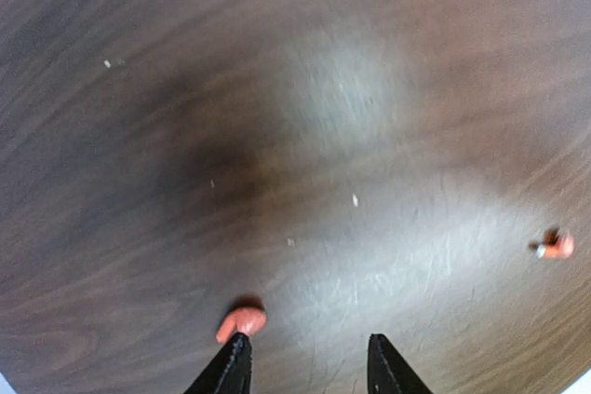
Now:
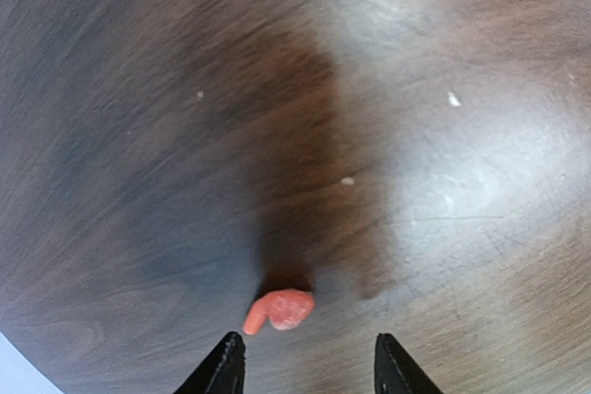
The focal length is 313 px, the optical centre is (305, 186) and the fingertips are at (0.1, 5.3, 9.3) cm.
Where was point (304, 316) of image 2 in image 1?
[260, 327]
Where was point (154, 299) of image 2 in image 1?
[153, 313]
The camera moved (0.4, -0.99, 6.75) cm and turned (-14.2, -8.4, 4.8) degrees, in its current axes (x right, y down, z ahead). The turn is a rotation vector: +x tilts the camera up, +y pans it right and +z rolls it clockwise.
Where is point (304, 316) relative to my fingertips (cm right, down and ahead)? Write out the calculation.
Same point in image 1: (260, 327)
Lens distortion: too large to triangulate
Depth ~ 10.3 cm
Right of the camera ~ 0.0 cm
Down from the camera ~ 4.5 cm
Offset = (right, down, depth) - fingertips = (0.0, 4.5, 10.3) - (0.1, 5.3, 9.3) = (-0.1, -0.8, 1.0) cm
Between the fingers? maybe
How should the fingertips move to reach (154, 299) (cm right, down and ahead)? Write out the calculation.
Same point in image 1: (153, 313)
Lens distortion: too large to triangulate
Depth ~ 11.8 cm
Right of the camera ~ -6.5 cm
Down from the camera ~ 4.8 cm
Offset = (right, down, depth) - fingertips = (-6.5, 4.8, 11.8) - (0.1, 5.3, 9.3) = (-6.6, -0.5, 2.5) cm
Between the fingers? no
